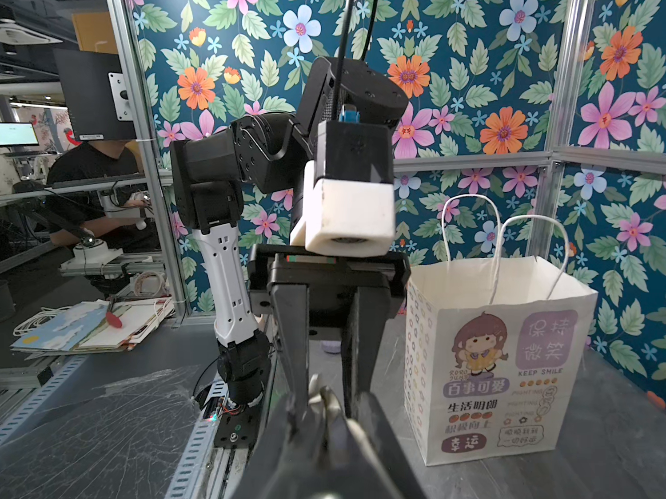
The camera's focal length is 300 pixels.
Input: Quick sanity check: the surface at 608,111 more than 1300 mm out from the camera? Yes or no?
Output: no
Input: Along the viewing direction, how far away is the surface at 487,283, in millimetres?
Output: Estimated at 496 mm.
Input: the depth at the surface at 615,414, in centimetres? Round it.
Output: It's roughly 56 cm from the lens.
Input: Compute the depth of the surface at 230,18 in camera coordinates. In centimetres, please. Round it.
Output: 63 cm or so.
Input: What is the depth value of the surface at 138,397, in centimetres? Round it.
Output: I'd say 60 cm.
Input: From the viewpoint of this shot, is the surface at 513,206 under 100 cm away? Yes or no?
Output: yes
